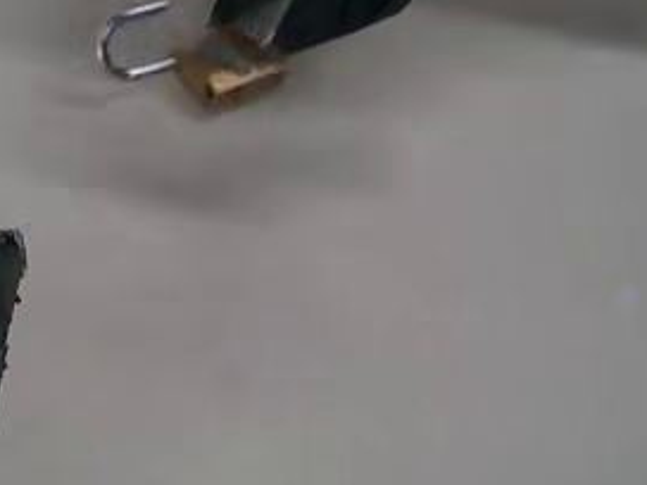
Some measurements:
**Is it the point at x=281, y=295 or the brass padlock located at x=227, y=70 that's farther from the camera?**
The brass padlock located at x=227, y=70 sits farther back.

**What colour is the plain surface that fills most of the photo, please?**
The surface is grey.

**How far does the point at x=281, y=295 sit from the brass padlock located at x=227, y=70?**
Best guess: 7 centimetres.

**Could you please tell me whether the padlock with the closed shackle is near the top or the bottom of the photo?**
Near the top, but its shackle is open.

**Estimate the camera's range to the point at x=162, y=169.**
I'd estimate 22 centimetres.

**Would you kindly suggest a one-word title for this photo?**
Unlocked

